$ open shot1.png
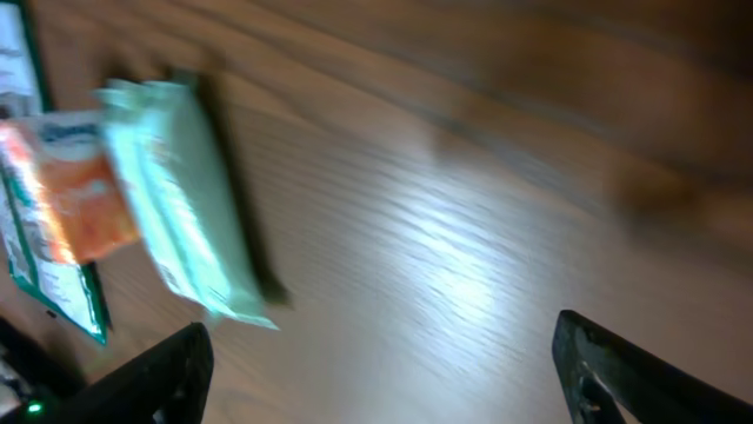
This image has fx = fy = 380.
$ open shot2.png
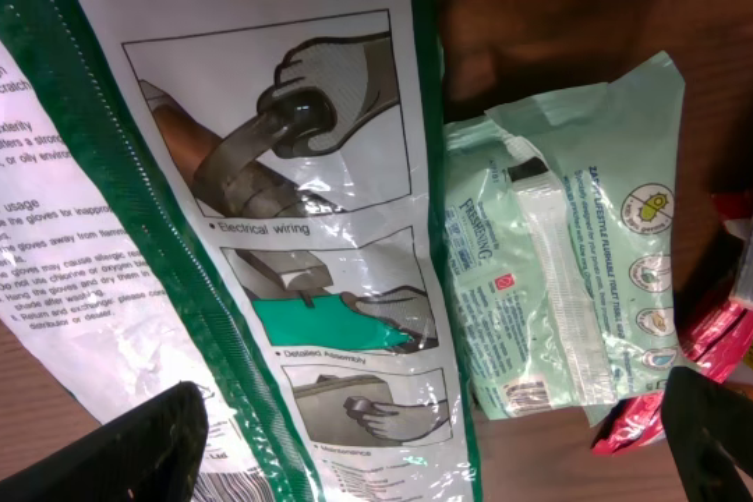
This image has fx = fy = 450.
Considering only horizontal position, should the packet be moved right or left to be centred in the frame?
right
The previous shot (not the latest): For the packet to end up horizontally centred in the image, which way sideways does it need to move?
right
